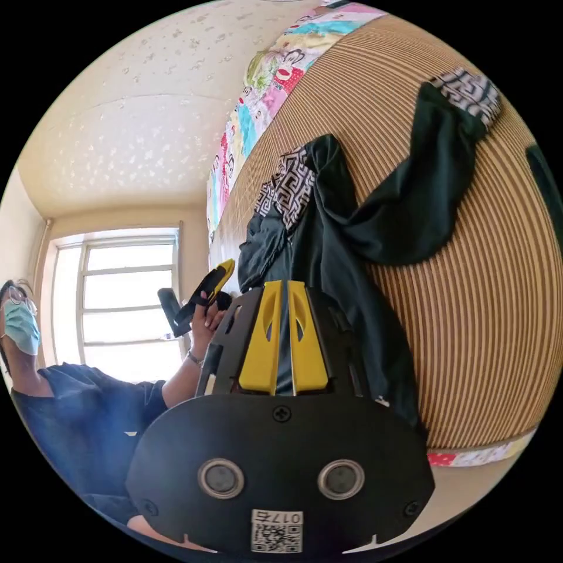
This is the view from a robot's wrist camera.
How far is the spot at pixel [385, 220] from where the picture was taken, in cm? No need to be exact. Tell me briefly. The spot at pixel [385, 220] is at a depth of 18 centimetres.
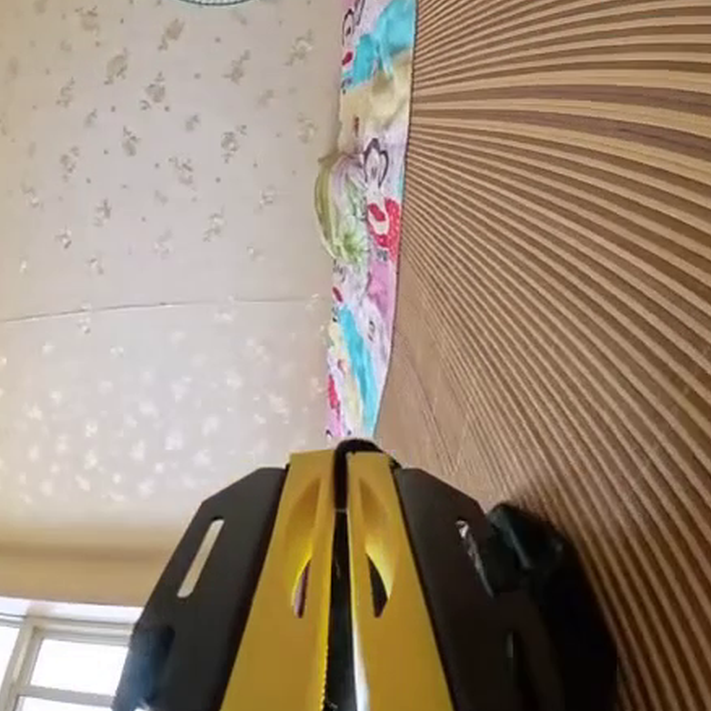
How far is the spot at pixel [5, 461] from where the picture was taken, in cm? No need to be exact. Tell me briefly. The spot at pixel [5, 461] is at a depth of 185 centimetres.
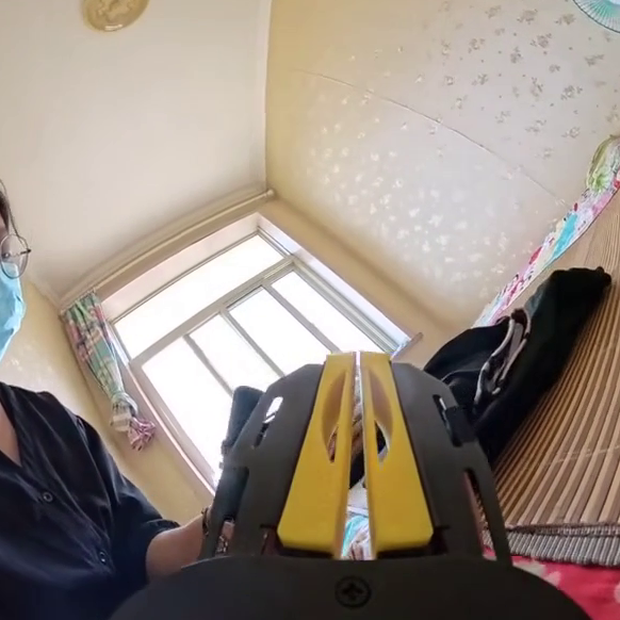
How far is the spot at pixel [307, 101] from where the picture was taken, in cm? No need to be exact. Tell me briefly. The spot at pixel [307, 101] is at a depth of 236 centimetres.
